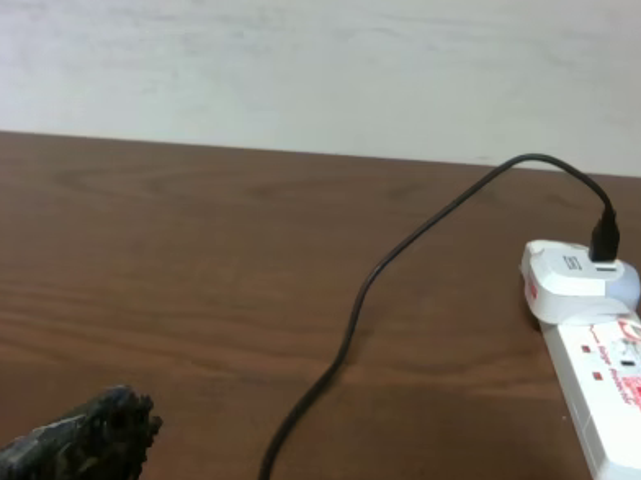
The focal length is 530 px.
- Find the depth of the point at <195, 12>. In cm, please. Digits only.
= 56.3
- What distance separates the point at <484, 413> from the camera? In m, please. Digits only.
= 0.294
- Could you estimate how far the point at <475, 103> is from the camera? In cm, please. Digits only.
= 56.7
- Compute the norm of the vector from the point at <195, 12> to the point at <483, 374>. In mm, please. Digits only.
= 460
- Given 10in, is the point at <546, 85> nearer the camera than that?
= no
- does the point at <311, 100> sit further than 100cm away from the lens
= no
